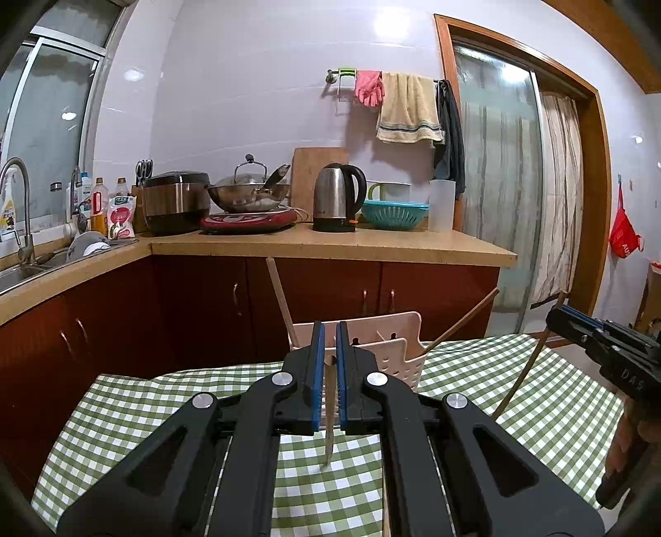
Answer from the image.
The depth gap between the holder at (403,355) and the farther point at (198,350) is 0.474 meters.
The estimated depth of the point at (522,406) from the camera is 0.290 meters.
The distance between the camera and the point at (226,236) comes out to 0.737 meters.
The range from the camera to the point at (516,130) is 1.177 meters.
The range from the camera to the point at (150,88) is 0.972 meters.
